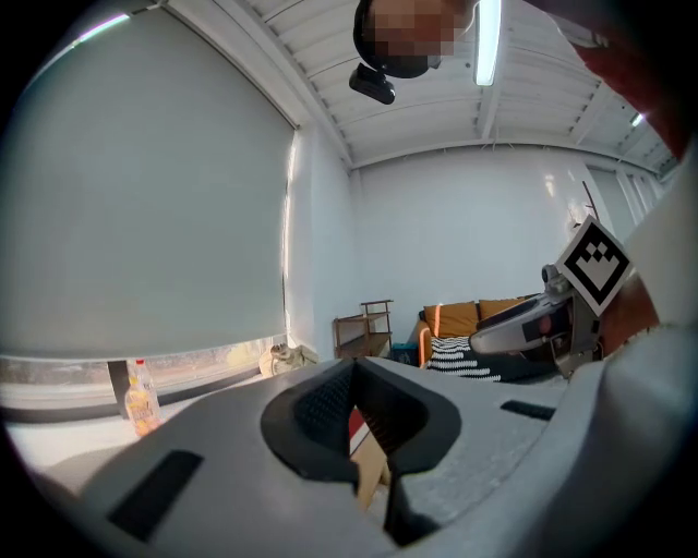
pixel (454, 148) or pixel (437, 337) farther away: pixel (454, 148)
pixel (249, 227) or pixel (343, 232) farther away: pixel (343, 232)
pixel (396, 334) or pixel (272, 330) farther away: pixel (396, 334)
